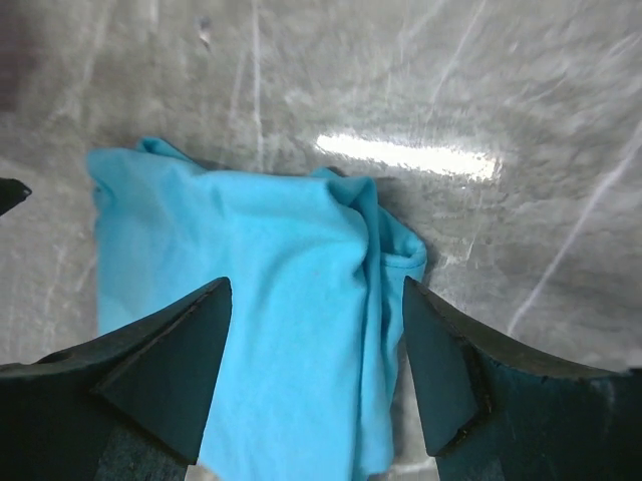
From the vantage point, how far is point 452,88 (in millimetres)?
172

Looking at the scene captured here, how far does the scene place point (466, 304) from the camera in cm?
18.1

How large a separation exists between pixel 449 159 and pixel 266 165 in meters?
0.112

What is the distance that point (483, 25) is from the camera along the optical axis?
6.35 inches

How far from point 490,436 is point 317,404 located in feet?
0.531

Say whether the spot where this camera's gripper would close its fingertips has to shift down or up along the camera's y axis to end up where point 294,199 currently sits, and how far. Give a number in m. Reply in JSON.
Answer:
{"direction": "up", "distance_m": 0.037}

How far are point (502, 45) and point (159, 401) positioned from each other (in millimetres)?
173

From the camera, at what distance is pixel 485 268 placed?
175 mm

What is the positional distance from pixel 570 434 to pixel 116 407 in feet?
0.238

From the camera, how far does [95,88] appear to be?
0.339 meters

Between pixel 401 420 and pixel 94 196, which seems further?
pixel 94 196

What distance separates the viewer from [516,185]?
0.534 feet

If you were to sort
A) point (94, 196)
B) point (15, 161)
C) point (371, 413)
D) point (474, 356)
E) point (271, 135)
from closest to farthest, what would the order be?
point (474, 356) → point (371, 413) → point (271, 135) → point (94, 196) → point (15, 161)

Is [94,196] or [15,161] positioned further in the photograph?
[15,161]

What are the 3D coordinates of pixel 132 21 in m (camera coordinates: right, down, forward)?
(-0.149, -0.165, 0.296)

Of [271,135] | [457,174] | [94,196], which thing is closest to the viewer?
[457,174]

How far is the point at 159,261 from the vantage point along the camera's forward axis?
0.282 meters

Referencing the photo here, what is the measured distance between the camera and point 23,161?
450 millimetres

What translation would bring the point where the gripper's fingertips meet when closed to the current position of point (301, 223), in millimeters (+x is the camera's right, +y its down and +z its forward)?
(-9, -26, 49)

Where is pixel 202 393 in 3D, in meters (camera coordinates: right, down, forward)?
(-0.038, 0.046, 0.116)

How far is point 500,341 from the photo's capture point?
0.087m

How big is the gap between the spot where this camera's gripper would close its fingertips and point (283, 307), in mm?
82

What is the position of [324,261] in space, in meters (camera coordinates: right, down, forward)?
(-0.002, 0.011, 0.199)

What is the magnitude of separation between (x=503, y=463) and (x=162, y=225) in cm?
25.7

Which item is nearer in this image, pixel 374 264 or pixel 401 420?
pixel 374 264

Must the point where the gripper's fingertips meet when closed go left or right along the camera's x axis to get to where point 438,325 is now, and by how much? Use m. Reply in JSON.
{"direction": "right", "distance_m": 0.032}

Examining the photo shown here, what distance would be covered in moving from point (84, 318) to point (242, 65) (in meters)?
0.331
